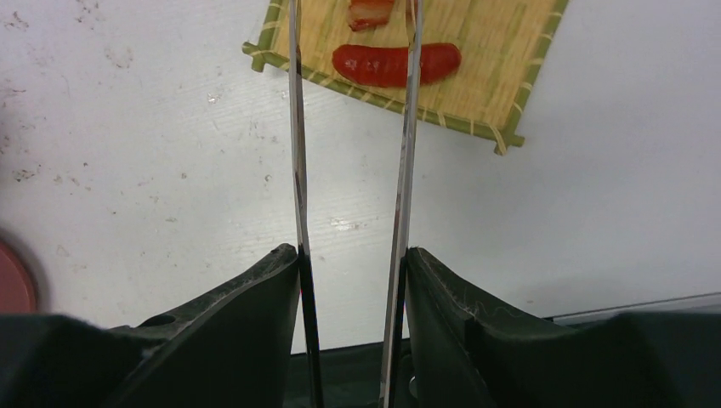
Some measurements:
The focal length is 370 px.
As far as I can tell, pixel column 509, row 274 is 33.0 cm from the camera.
Seen from the camera, pixel column 435, row 112 lies at a depth of 29.3 cm.
The camera's distance to pixel column 361, row 112 is greater than its distance to pixel column 446, row 271 by 19.8 cm.
Between pixel column 91, row 291 and pixel column 663, row 319, the greater distance from the camera belongs to pixel column 91, row 291.
Between pixel column 120, row 116 and pixel column 361, row 112, the distance is 21.4 cm.
Pixel column 120, row 116 has a depth from the camera of 32.3 cm.
The distance of pixel column 509, row 274 from pixel column 446, row 271 is about 25.1 cm.
